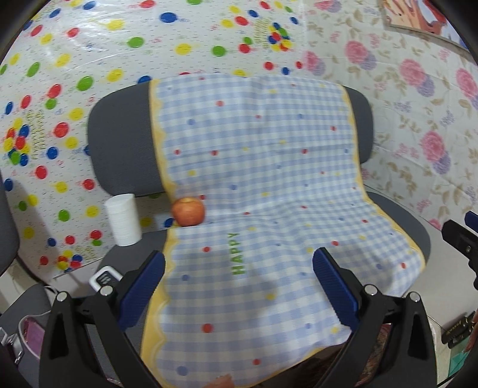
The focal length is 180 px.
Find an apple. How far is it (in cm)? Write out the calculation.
Location: (188, 210)
Opposite edges: (172, 213), (205, 210)
Apparent size = sqrt((205 - 172)**2 + (213 - 210)**2) = 33 px
Physical size ~ 7.8 cm
Depth = focal length * physical size / apparent size = 180 * 7.8 / 33 = 42.5 cm
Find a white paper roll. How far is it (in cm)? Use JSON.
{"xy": [122, 210], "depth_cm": 33.8}
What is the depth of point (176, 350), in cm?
18.0
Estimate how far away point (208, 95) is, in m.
0.367
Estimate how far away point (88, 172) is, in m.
0.412
